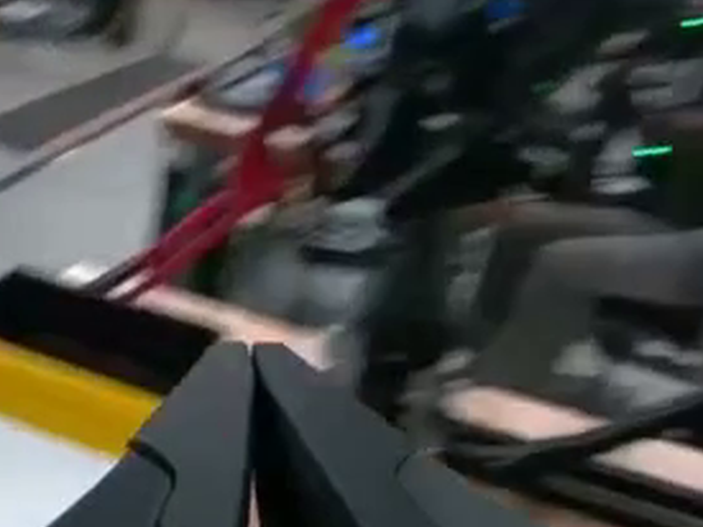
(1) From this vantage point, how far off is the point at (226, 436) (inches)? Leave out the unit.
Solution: 3.0
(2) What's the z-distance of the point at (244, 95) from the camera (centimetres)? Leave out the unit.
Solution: 192.8
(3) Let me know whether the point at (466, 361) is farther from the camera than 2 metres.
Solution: no
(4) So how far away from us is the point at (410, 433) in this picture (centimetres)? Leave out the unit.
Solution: 83.2
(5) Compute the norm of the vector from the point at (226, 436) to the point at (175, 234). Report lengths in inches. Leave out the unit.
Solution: 26.2
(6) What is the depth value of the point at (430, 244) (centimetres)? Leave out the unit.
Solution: 68.8
